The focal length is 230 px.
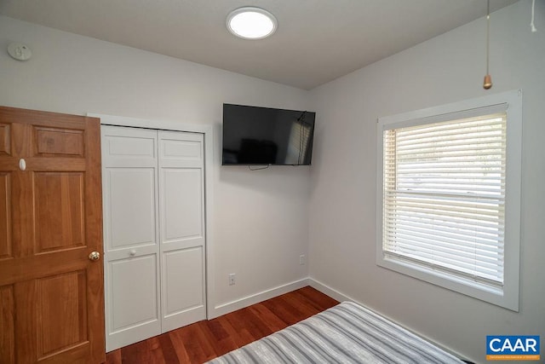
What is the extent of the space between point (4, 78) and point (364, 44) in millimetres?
2818

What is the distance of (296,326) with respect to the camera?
4.76 feet

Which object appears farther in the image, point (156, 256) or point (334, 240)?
point (334, 240)

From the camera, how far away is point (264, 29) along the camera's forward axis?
1.79 m

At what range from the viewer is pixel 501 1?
5.02 feet

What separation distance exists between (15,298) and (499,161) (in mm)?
3524

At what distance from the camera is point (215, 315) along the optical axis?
8.29 feet

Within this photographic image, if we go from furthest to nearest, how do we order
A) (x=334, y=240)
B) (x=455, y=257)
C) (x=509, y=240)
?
(x=334, y=240) → (x=455, y=257) → (x=509, y=240)

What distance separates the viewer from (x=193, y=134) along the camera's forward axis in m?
2.41

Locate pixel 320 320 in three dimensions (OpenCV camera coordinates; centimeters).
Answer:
(31, 90, 149)

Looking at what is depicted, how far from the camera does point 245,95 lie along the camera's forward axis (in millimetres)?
2713

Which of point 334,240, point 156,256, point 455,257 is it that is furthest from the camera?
point 334,240

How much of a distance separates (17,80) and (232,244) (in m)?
2.27

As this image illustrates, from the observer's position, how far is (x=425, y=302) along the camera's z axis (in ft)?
6.65

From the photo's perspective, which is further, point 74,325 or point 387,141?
point 387,141

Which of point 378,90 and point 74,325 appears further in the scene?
point 378,90

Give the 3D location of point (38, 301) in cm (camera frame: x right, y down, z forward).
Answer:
(-168, 86, 164)

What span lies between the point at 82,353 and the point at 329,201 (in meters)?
2.74

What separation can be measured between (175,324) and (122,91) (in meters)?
2.30

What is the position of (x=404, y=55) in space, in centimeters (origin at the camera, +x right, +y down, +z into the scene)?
(124, -118, 214)

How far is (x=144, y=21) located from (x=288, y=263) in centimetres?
296

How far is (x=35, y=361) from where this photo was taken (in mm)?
1635

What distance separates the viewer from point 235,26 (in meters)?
1.75
